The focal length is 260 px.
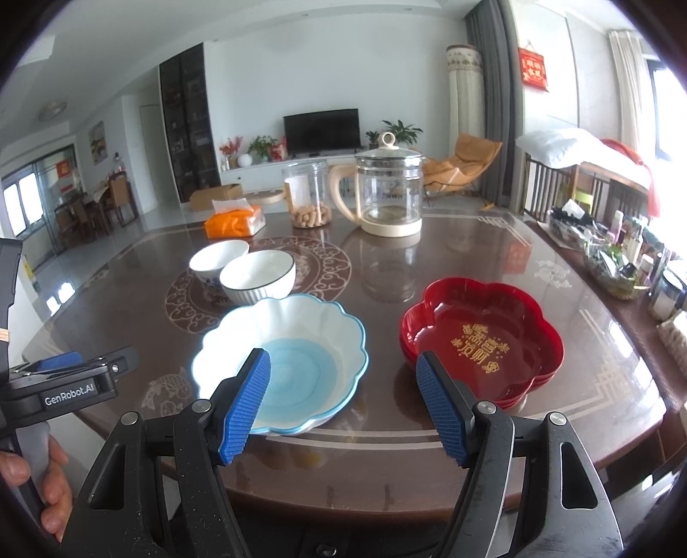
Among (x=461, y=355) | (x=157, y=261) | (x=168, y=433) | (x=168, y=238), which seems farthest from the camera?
(x=168, y=238)

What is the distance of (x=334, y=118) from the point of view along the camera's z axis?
2526mm

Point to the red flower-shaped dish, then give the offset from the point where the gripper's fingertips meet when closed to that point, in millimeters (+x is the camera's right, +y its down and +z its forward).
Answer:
(482,338), offset (161, 25, 137)

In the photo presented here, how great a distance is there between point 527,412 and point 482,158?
2.198 metres

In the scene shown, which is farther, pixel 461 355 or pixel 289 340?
pixel 289 340

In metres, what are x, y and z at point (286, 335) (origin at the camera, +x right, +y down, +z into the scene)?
(-0.065, 0.063, 0.314)

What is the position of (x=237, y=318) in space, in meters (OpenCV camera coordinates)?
(-0.120, 0.040, 0.293)

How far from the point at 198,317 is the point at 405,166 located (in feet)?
1.525

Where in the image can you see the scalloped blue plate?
(281, 358)

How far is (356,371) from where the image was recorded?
0.223 metres

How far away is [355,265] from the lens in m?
0.466

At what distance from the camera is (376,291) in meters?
0.398

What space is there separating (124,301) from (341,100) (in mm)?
2923

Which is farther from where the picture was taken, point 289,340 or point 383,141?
point 383,141

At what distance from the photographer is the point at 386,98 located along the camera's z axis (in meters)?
2.358

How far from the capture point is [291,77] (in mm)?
2317

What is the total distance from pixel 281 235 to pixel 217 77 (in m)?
3.223

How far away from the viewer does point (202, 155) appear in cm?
280.6

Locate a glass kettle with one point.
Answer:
(388,195)

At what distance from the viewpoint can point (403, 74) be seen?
7.123ft
